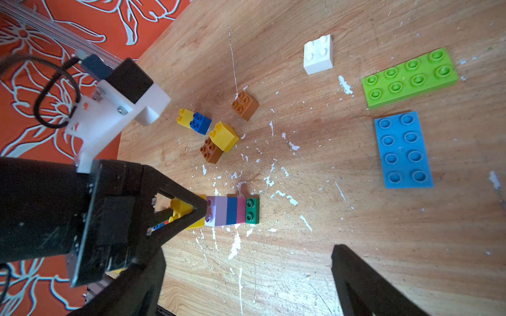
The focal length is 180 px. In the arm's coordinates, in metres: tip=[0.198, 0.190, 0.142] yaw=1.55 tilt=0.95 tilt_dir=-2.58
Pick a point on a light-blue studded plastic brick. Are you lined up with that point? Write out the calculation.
Light-blue studded plastic brick: at (403, 153)
Spot straight below the gripper: (321, 232)
Error right in the image ≈ 0.082 m
Error up in the image ≈ 0.070 m
Image right, in the arm's axes = (cos(yaw), sin(yaw)) = (cos(1.55), sin(1.55)) = (0.021, 1.000)
Image up, in the arm's axes = (-sin(yaw), cos(yaw)) = (-1.000, 0.021)
Move = error right × image right + error up × image up = 0.082 × (0.021, 1.000) + 0.070 × (-1.000, 0.021) = (-0.068, 0.083) m
New position = tip + move = (0.198, 0.190) + (-0.068, 0.083) = (0.130, 0.273) m
Length of the move = √((-0.068)² + 0.083²) = 0.107 m
Lined up (within 0.02 m)? 0.107 ≥ 0.02, so no
